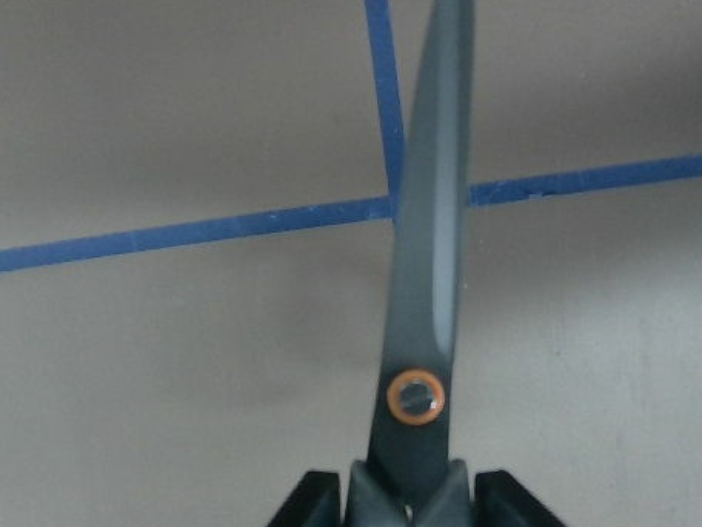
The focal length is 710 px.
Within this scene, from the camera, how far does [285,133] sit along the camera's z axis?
319 mm

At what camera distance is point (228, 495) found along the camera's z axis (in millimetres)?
345

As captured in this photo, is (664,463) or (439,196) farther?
(664,463)

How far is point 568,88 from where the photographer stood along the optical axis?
0.32m

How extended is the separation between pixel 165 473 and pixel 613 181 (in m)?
0.25

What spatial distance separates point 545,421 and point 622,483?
51mm

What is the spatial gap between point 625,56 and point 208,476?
0.895 ft

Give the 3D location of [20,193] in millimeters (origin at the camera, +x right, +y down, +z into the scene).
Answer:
(-149, -31, 323)

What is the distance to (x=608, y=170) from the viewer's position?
0.32 metres

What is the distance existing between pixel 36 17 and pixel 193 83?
0.236 feet

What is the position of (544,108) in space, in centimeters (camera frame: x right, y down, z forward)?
(8.5, -6.8, 31.8)

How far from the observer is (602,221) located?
325 millimetres

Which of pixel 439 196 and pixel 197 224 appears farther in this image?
pixel 197 224

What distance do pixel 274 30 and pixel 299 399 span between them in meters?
0.17

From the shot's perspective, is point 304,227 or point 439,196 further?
point 304,227

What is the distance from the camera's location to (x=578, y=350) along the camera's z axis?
0.33 meters

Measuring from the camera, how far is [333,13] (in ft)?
1.02

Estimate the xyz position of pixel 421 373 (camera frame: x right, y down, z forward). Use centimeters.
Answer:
(1.3, 2.1, 13.5)

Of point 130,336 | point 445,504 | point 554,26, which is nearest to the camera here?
point 445,504

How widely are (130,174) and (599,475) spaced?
26.4 centimetres

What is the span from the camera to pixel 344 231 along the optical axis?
1.068 feet

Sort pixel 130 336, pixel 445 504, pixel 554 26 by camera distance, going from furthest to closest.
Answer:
1. pixel 130 336
2. pixel 554 26
3. pixel 445 504

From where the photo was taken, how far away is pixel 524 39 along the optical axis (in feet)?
1.03
